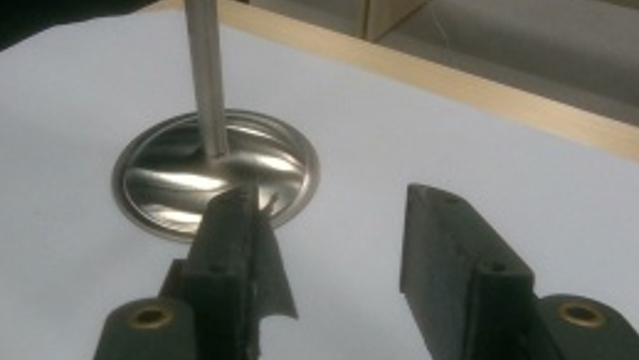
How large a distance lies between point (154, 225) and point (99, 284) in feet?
0.169

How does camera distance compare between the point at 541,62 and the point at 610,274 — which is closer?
the point at 610,274

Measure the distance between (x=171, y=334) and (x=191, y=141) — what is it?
1.103 feet

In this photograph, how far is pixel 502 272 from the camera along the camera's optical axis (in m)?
0.074

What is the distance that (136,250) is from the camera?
32.1cm

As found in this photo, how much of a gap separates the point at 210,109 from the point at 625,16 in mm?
2450

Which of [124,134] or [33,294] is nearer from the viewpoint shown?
[33,294]

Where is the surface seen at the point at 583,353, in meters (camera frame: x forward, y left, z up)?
(0.063, -0.030, -0.020)

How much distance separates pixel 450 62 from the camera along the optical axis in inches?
76.18

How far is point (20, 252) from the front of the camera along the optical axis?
312 millimetres

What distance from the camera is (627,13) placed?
2321mm

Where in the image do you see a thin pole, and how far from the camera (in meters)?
(201, 23), 0.306 meters

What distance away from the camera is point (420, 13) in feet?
7.288

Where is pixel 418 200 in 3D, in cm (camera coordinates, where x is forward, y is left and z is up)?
(9.7, -1.7, -0.4)

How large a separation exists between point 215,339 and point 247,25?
1.835 ft

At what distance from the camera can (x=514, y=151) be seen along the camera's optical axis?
1.394 feet

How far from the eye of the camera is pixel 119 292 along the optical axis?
297 mm

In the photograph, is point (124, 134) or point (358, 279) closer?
point (358, 279)
